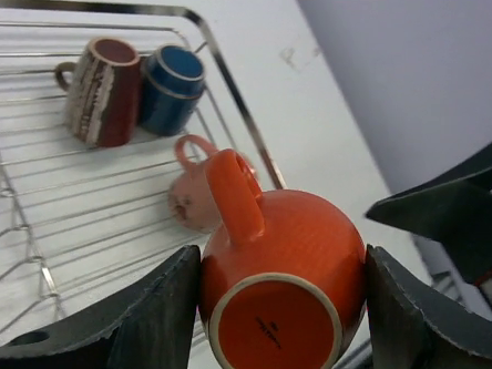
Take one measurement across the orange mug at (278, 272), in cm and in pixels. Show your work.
True size ≈ 5.1 cm
Endpoints: (202, 269), (364, 276)
Size in the image = √((364 - 202)² + (276 - 269)²) = 162 px
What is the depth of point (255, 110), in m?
0.62
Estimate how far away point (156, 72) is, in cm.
41.0
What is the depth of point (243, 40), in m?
0.65
